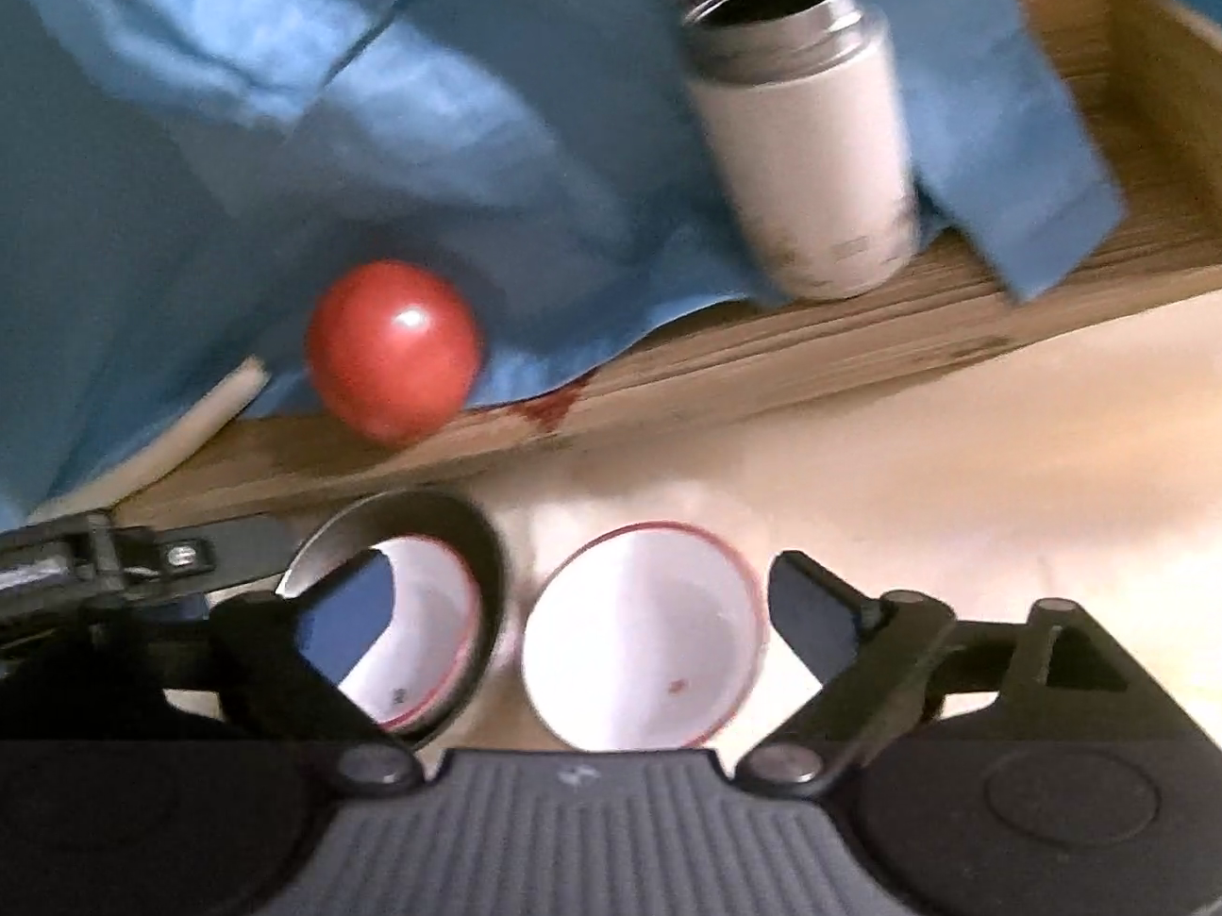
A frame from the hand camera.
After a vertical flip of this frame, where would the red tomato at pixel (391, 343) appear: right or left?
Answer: left
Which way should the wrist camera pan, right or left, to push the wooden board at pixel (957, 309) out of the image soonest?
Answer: left
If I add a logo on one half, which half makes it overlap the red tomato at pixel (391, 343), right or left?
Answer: left
